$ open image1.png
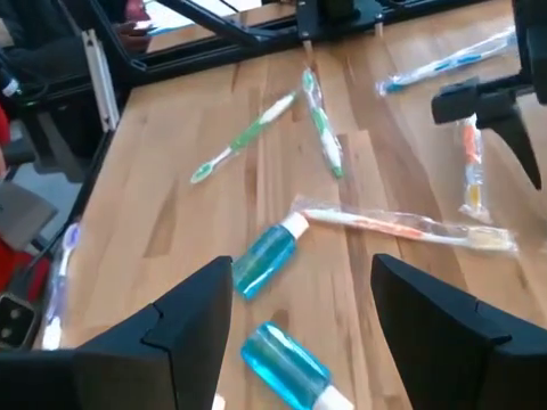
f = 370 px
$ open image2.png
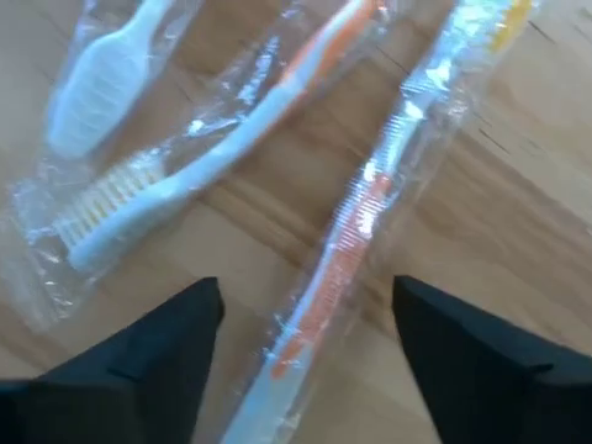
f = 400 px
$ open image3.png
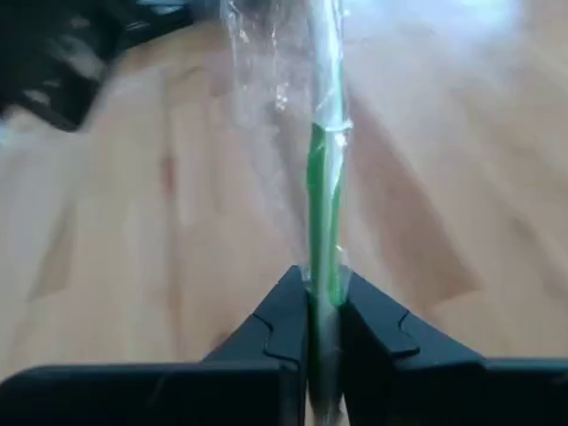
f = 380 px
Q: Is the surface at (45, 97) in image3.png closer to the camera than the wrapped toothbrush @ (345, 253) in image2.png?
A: nope
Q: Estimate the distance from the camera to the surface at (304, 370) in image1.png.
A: 10.5 inches
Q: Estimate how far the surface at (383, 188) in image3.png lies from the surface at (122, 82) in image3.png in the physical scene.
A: 14.1 inches
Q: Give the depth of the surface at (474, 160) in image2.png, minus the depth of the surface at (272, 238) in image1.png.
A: -9.5 inches
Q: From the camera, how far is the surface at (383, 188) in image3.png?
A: 10.6 inches
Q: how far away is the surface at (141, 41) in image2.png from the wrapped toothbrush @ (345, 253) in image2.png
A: 2.7 inches
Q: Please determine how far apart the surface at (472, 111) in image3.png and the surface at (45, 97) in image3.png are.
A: 10.9 inches
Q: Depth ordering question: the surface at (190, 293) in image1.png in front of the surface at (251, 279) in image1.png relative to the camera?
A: yep
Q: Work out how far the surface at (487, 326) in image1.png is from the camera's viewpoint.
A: 2.5 inches
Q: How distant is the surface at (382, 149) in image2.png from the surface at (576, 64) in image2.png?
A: 2.3 inches
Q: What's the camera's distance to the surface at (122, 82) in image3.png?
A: 18.2 inches
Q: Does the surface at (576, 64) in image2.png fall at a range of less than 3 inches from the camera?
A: nope
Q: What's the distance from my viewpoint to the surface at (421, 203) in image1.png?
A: 13.7 inches
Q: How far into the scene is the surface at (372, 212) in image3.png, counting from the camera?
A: 10.2 inches
